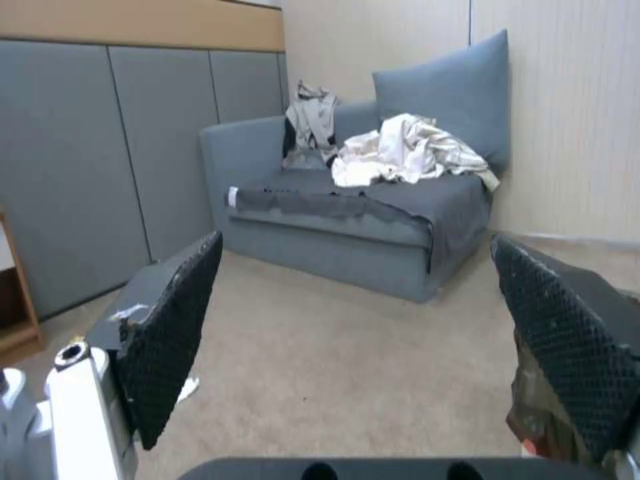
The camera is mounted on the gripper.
the point at (374, 25) camera depth (feet): 6
straight-line distance the point at (374, 25) to the point at (498, 127) (feet): 3
depth at the point at (391, 397) (feet): 3
the point at (331, 399) distance to camera (feet): 3
the point at (498, 127) depth from viewpoint (feet): 5
farther target (the point at (273, 315), the point at (139, 235)): point at (139, 235)
the point at (266, 258) distance from viewpoint (feet): 6
